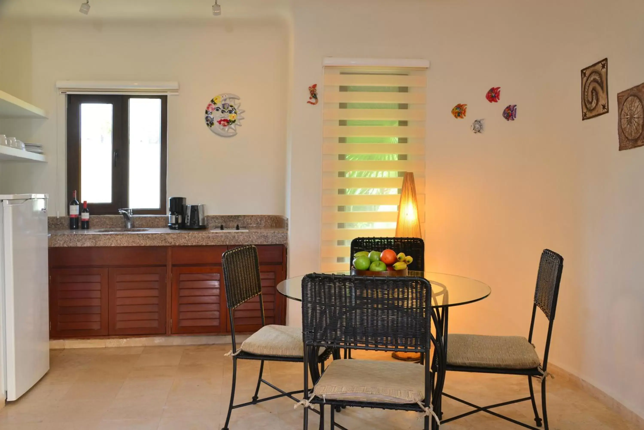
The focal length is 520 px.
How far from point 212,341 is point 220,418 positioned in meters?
1.34

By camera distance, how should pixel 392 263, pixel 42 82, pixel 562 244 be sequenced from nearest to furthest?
pixel 392 263, pixel 562 244, pixel 42 82

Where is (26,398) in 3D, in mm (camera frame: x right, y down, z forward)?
(-1633, 1011, 2871)

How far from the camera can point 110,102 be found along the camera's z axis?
4.20 metres

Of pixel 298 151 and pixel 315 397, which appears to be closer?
pixel 315 397

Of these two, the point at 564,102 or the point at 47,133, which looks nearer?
the point at 564,102

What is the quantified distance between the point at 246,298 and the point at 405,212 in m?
1.43

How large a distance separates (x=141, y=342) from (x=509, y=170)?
116 inches

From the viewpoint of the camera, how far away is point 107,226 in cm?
419

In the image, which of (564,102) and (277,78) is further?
(277,78)

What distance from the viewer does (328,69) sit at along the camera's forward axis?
371cm

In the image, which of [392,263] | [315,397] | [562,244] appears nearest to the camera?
[315,397]

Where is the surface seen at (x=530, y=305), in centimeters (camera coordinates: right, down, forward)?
(143, 62, 356)

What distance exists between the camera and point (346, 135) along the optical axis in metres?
3.74

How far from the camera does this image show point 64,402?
2.82 m

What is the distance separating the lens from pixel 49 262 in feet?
12.0

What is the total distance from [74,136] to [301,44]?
2003 millimetres

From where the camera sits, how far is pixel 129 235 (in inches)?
145

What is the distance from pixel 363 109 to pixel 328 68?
15.1 inches

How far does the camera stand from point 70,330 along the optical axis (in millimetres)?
3701

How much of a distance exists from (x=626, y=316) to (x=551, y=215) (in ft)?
2.75

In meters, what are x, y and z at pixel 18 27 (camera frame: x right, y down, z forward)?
(-2.37, -1.46, 4.06)

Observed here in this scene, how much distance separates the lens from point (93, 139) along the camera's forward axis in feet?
13.8
